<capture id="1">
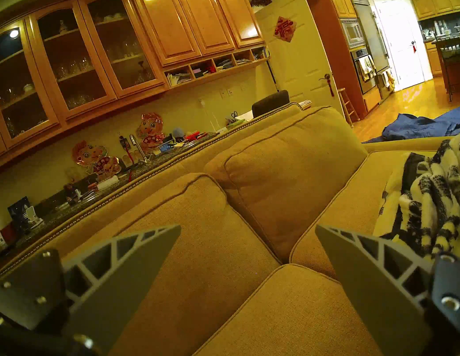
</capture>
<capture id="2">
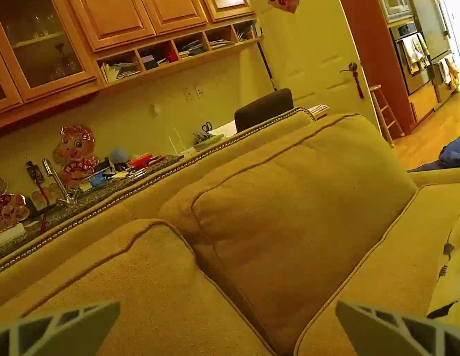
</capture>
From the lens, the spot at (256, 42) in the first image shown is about 2.28 m away.
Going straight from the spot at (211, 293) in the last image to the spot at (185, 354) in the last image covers 0.11 m.
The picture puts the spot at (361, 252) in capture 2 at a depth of 0.63 m.
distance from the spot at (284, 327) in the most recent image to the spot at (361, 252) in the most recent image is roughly 0.21 m
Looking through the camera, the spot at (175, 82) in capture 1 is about 1.84 m away.
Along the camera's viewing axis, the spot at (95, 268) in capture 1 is 0.07 m out.
